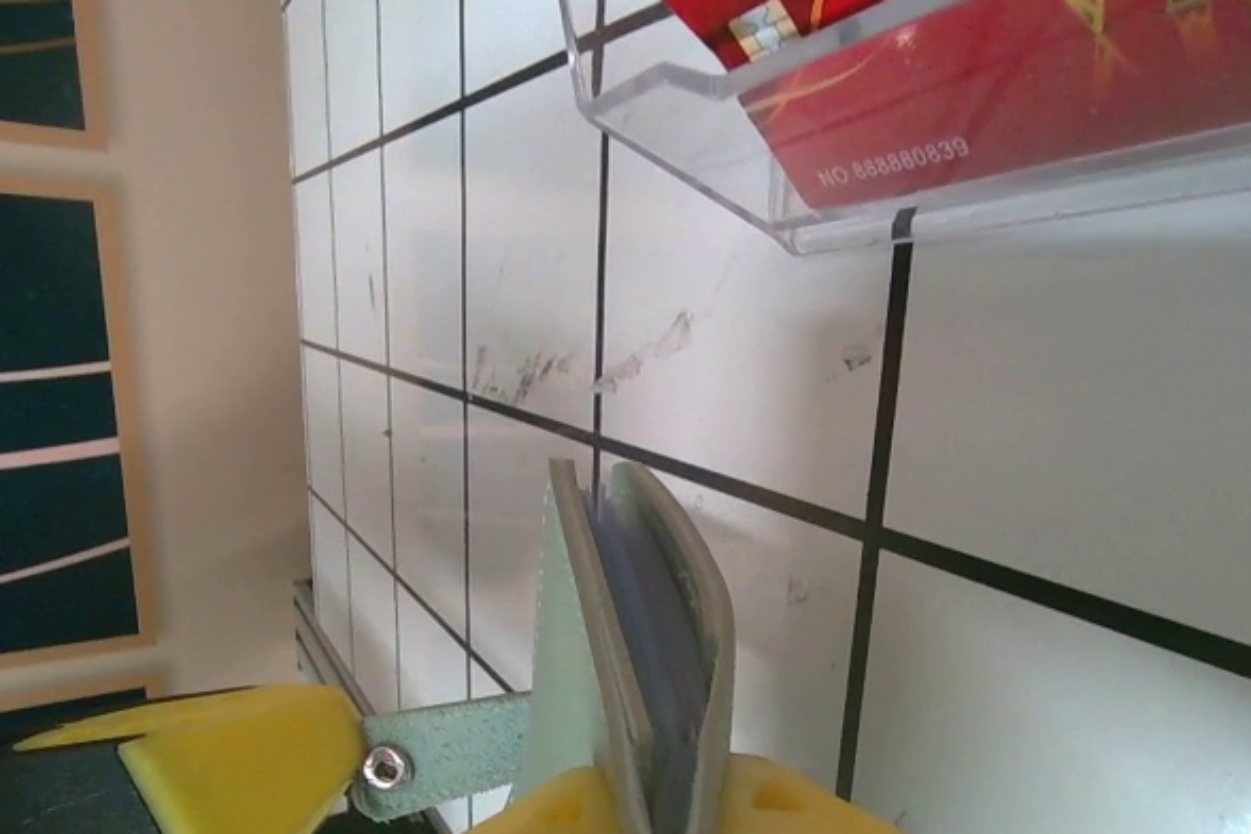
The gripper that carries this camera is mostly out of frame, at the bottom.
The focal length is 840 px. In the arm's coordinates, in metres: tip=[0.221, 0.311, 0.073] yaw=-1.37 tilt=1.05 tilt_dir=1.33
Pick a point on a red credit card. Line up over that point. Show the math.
Red credit card: at (1020, 77)
Where the gripper would land: (1018, 711)
Error right in the picture ~ 0.014 m
Error up in the picture ~ 0.082 m
Picture right, in the arm's axes = (cos(yaw), sin(yaw)) = (cos(-1.37), sin(-1.37)) = (0.199, -0.980)
Picture up, in the arm's axes = (-sin(yaw), cos(yaw)) = (0.980, 0.199)
Move = error right * picture right + error up * picture up = 0.014 * (0.199, -0.980) + 0.082 * (0.980, 0.199) = (0.083, 0.003) m
Target = tip + move = (0.221, 0.311) + (0.083, 0.003) = (0.304, 0.314) m
Length of the move = sqrt(0.083**2 + 0.003**2) = 0.083 m
Already lined up (within 0.02 m)? 0.083 >= 0.02, so no
